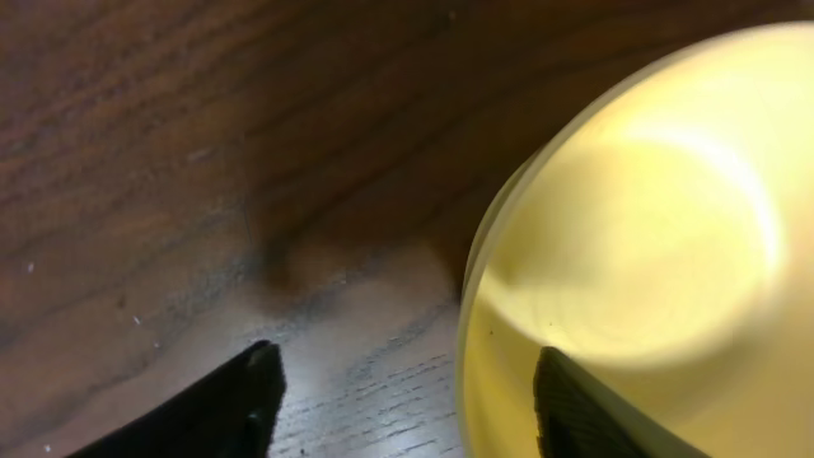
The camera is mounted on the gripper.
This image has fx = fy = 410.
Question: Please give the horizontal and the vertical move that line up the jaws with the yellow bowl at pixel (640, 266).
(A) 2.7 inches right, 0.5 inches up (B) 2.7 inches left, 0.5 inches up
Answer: (A)

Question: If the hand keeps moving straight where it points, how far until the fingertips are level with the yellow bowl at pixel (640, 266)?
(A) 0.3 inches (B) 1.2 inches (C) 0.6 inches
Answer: (B)

